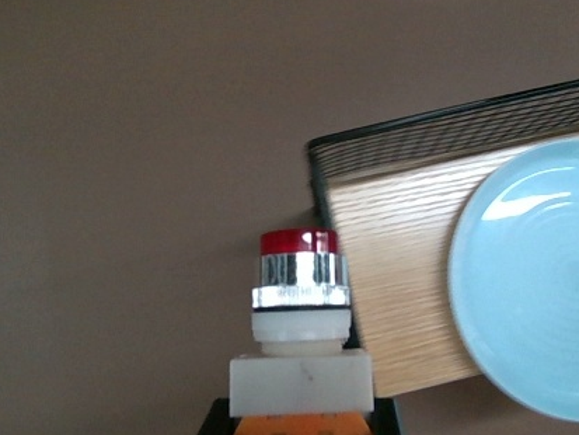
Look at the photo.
**What's the camera depth reading for the button near (300, 330) in mm?**
147 mm, roughly.

**How far is the surface at (10, 256) from me, looking through this camera in mm?**
About 539 mm from the camera.

**distance the button near (300, 330) and the surface at (383, 48)
Use mm.**
That's roughly 453 mm.

**What's the distance to the surface at (286, 347) from the camera position in mm?**
Around 148 mm.

**Camera-to-surface at (415, 251) range in mm?**
379 mm, roughly.

**Find the depth of the surface at (4, 226). Use mm.**
542 mm, roughly.

**How far is the surface at (383, 48) from where the picture was taken in mm?**
Close to 543 mm.

